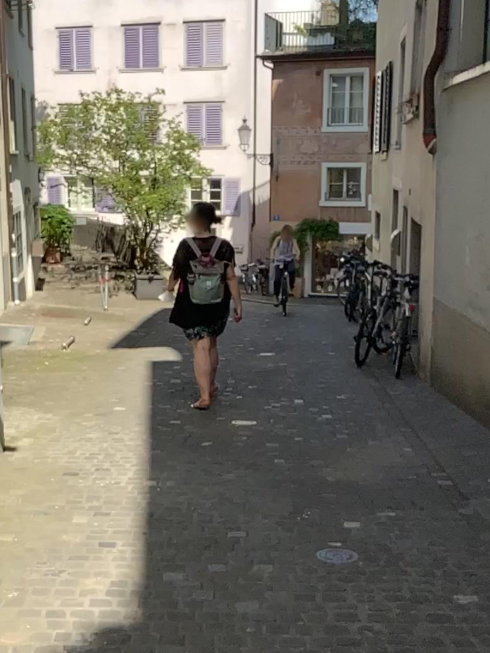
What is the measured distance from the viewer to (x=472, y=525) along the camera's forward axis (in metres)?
4.83

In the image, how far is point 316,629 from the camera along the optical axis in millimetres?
3631

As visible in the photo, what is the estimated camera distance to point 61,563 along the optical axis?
4.27m

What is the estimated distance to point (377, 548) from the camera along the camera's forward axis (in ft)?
14.8

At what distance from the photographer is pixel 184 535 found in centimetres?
470
